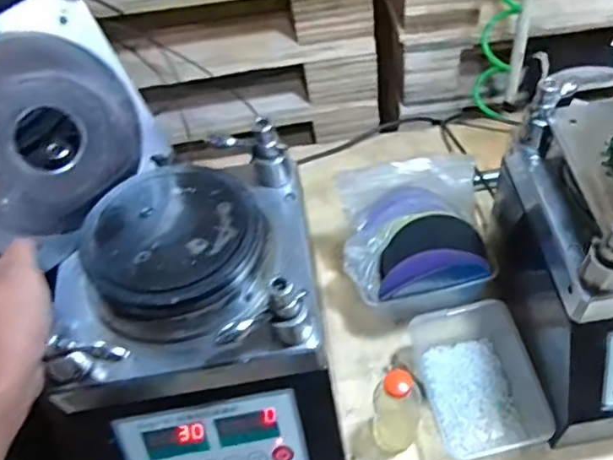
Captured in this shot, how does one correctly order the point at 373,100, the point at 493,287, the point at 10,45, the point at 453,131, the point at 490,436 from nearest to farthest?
the point at 10,45, the point at 490,436, the point at 493,287, the point at 453,131, the point at 373,100

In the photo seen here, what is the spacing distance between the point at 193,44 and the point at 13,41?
510 mm

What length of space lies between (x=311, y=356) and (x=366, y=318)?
0.951 feet

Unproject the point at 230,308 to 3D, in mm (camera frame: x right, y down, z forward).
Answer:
(-61, 66, 477)

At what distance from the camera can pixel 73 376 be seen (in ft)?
1.495

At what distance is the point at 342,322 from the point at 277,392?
0.258 meters

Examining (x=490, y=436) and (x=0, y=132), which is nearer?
(x=0, y=132)

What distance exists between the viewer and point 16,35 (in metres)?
0.474

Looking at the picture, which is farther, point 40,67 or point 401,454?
point 401,454

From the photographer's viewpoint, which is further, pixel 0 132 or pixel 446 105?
pixel 446 105

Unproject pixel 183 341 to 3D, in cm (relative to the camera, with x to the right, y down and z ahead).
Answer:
(-9.8, 9.2, 47.4)

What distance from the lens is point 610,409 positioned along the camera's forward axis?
49.3 centimetres

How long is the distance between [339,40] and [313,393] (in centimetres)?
65.2

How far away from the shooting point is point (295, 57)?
3.197 ft

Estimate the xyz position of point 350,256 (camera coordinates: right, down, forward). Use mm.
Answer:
(55, 33, 685)

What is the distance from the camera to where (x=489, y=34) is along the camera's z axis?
2.934ft

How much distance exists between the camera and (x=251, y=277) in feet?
1.620

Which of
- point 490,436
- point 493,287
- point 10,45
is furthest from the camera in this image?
point 493,287

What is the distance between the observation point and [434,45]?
3.140 ft

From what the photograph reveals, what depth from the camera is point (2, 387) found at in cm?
37.5

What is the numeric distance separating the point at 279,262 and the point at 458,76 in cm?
66.5

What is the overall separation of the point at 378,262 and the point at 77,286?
0.324m

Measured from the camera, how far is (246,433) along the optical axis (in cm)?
50.0
